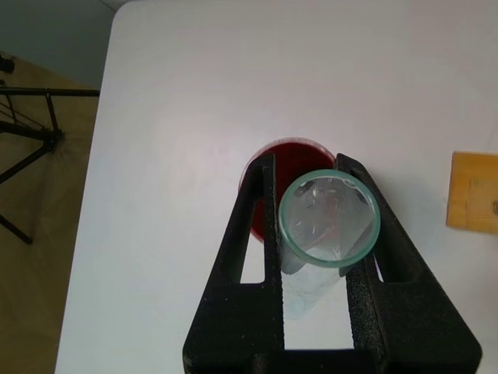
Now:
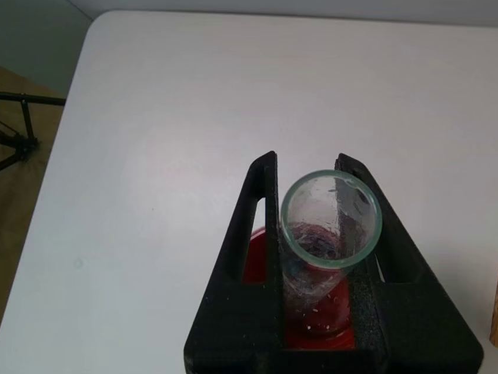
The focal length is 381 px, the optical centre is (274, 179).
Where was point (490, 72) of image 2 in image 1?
[440, 18]
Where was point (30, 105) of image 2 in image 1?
[54, 98]
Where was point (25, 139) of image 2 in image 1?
[51, 131]
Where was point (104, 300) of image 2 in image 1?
[151, 231]
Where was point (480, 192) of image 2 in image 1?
[435, 114]
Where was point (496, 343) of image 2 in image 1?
[450, 224]
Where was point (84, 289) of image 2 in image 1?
[134, 225]
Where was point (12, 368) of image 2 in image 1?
[86, 290]
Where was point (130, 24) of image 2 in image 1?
[146, 10]
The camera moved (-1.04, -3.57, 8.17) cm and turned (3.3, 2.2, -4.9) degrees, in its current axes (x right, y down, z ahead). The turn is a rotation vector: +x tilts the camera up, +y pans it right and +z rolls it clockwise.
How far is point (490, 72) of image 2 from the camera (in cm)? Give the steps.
In image 1: (440, 18)
Lens distortion: small
Corrected for the turn = (440, 18) rotated by (-3.3, -2.2, 4.9) degrees = (431, 59)
Shift in x = 431 − 490 = -59 px
Pixels from centre = 431 − 274 = 157 px
Depth = (focal length × move right − pixels from centre × move ahead) ÷ shift = (381 × (-1.04) − 157 × 8.17) ÷ (-59) = (-396.24 − 1282.69) ÷ (-59) = -1678.93 ÷ (-59) = 28.5 cm
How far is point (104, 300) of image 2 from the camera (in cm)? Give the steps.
In image 1: (151, 231)
Lens distortion: small
Corrected for the turn = (151, 231) rotated by (-3.3, -2.2, 4.9) degrees = (128, 243)
Shift in y = 243 − 300 = -57 px
Pixels from centre = 243 − 179 = 64 px
Depth = (focal length × move down − pixels from centre × move ahead) ÷ shift = (381 × (-3.57) − 64 × 8.17) ÷ (-57) = (-1360.17 − 522.88) ÷ (-57) = -1883.05 ÷ (-57) = 33.0 cm
